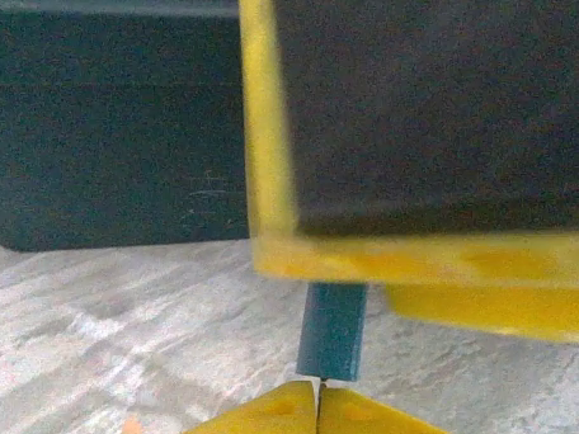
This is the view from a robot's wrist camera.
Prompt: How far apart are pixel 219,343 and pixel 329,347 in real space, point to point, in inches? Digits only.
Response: 1.9

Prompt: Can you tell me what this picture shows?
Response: It's a grainy close-up of yellow gripper tips at a teal cylinder-like piece, with a yellow-edged dark object and a dark green panel above a mottled grey-white surface.

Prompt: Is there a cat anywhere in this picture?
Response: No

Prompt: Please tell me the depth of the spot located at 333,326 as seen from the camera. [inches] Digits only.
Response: 3.4

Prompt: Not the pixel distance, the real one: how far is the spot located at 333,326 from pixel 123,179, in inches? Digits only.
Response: 2.3

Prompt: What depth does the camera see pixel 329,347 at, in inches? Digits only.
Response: 3.4

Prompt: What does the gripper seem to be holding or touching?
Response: A teal, cylinder-like object

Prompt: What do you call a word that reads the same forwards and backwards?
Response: A palindrome

